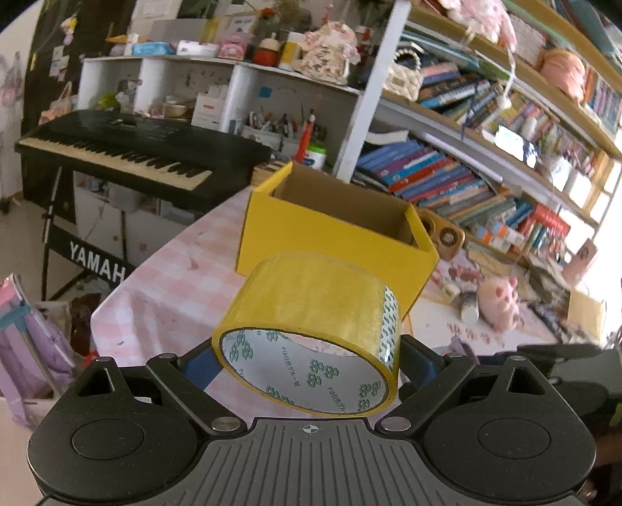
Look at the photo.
Ranking pixel (493, 153) and pixel (421, 227) by distance from the camera, which comes out farther?
Of pixel (493, 153) and pixel (421, 227), the more distant from the viewpoint is pixel (493, 153).
Ranking pixel (547, 169) and pixel (440, 430) by distance from the camera, which comes out farther?
Of pixel (547, 169) and pixel (440, 430), the more distant from the viewpoint is pixel (547, 169).
Ranking pixel (249, 369) and pixel (84, 350) by distance from the camera, which comes out farther?
Of pixel (249, 369) and pixel (84, 350), the more distant from the viewpoint is pixel (84, 350).
What distance is pixel (438, 452) from the camera at?
Pixel (438, 452) is at a depth of 1.8 inches.
How far is it from pixel (493, 153) over to pixel (547, 169)?
Pixel (493, 153) and pixel (547, 169) sit about 7.4 inches from each other.
